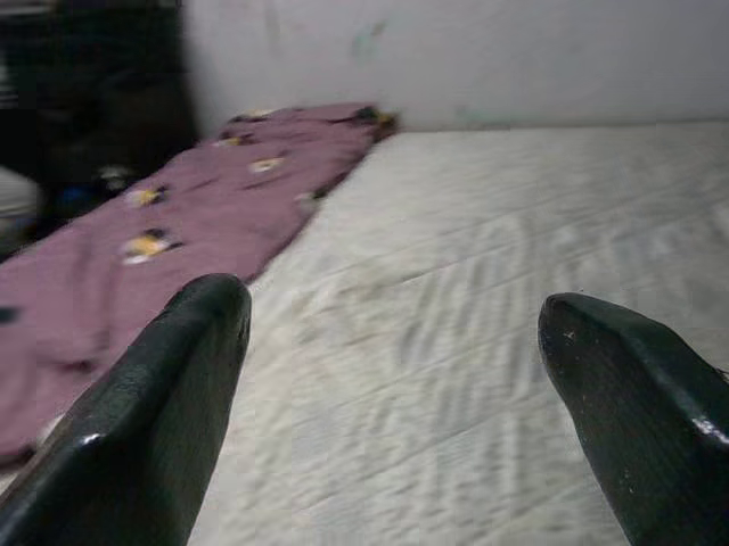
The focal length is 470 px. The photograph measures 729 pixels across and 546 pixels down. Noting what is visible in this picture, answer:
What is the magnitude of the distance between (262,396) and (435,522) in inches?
10.24

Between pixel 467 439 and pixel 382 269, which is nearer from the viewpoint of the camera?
pixel 467 439

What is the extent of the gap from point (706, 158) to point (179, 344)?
48.19 inches

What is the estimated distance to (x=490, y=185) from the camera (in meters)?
1.027

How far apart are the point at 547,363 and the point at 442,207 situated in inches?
34.95

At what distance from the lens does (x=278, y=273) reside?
0.829 metres

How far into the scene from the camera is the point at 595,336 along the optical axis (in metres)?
0.080

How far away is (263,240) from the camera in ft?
2.957

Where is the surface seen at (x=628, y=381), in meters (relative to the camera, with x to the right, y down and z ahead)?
(0.040, 0.017, 0.071)

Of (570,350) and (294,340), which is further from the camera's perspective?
(294,340)

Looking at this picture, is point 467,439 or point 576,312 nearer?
point 576,312

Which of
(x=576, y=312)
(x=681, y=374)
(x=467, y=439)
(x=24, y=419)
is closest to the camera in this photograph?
(x=681, y=374)

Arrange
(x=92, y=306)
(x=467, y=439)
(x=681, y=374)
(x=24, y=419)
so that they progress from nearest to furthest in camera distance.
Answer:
(x=681, y=374) < (x=467, y=439) < (x=24, y=419) < (x=92, y=306)

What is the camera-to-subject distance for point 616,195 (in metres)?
0.915

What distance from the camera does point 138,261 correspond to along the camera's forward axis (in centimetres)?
90.9

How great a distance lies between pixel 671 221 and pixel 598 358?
0.887 metres

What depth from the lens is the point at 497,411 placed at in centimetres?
50.9

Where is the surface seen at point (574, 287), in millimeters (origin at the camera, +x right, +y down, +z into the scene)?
(307, 21, 680)

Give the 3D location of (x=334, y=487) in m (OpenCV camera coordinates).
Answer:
(-0.031, 0.212, 0.459)

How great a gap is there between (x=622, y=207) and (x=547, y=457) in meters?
0.597

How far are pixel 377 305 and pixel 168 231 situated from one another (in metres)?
0.554

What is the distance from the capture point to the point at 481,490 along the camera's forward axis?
0.434 m

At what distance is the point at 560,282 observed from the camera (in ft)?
2.276
